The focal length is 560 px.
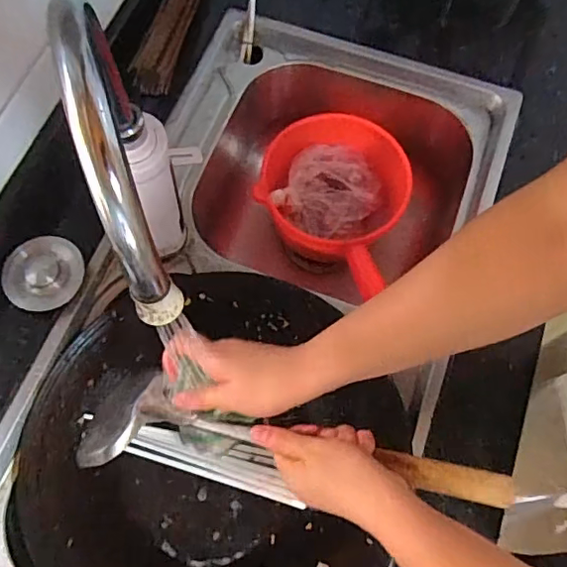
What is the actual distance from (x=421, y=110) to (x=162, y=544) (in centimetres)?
60.9

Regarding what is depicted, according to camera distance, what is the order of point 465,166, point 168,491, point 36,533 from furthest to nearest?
point 465,166 > point 168,491 > point 36,533

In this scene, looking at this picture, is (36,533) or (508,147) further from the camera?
(508,147)

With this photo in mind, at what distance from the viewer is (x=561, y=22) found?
3.509ft

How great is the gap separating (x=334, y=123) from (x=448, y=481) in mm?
514

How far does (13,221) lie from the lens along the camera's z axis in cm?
57.5

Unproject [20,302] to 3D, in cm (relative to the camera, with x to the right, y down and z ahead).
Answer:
(-27.2, 2.1, 56.8)

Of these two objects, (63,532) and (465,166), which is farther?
(465,166)

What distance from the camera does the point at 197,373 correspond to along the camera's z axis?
45.3 centimetres

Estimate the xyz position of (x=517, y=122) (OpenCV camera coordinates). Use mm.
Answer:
(285, -195, 698)

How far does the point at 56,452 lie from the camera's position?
56.1cm

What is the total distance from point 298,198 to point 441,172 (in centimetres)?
20.4

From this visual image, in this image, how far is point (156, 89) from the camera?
67.9 cm

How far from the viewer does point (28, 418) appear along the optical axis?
21.82 inches

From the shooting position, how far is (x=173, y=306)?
12.97 inches

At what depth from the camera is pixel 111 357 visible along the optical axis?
595mm

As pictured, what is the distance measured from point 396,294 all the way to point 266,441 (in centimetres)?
15.9

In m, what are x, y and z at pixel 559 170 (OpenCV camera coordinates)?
(0.182, -0.074, 0.377)

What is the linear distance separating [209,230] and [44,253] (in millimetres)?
305

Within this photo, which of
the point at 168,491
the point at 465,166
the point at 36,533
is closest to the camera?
the point at 36,533

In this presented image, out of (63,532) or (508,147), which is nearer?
(63,532)

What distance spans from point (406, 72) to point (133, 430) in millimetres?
549

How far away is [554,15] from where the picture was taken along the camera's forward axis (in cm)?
106.0
